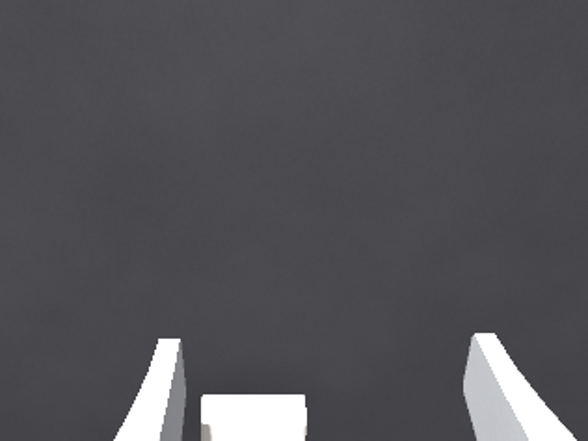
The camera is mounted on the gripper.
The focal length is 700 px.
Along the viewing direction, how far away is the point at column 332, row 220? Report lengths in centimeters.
17.7
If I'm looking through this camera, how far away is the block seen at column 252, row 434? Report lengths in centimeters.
19.4
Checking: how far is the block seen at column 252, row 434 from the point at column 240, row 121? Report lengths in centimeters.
8.8
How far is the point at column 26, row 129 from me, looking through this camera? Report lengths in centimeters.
16.1
